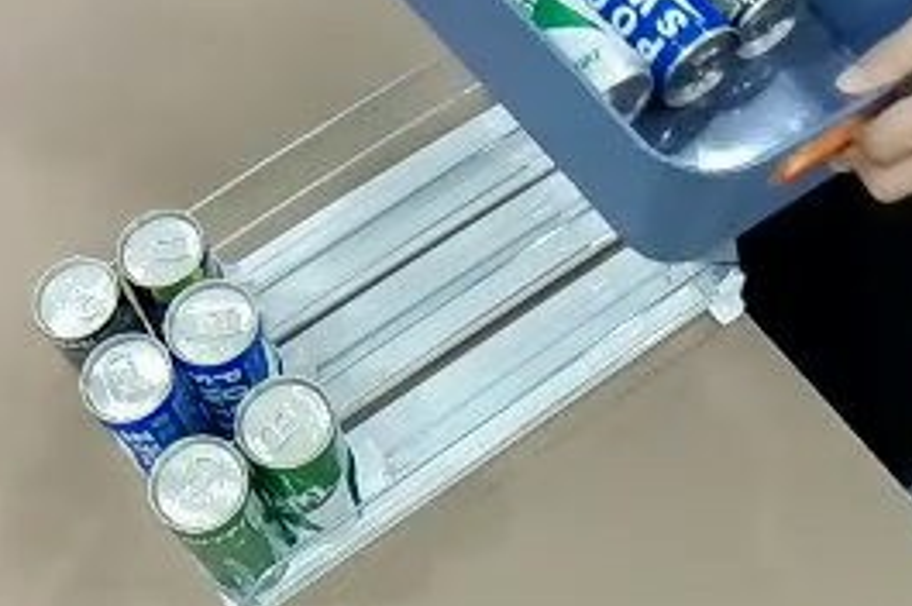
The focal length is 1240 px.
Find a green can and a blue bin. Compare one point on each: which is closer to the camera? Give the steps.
Green can: pixel (201, 490), depth ~ 61.0 cm
Blue bin: pixel (683, 180), depth ~ 51.3 cm
Depths: 51.3 < 61.0
Closer to the camera: blue bin
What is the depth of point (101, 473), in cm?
76.5
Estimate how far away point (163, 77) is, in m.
0.881
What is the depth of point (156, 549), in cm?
74.6
